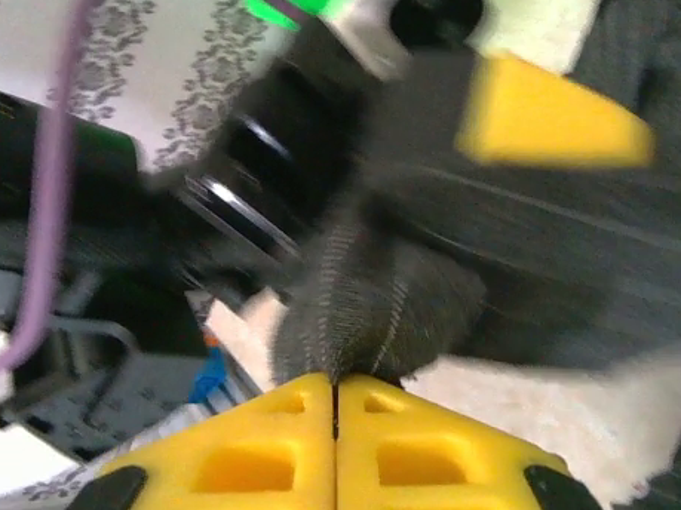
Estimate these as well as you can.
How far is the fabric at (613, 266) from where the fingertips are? Roughly 8.0 centimetres
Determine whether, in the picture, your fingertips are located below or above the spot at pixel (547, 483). Above
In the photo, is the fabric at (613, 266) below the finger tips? No
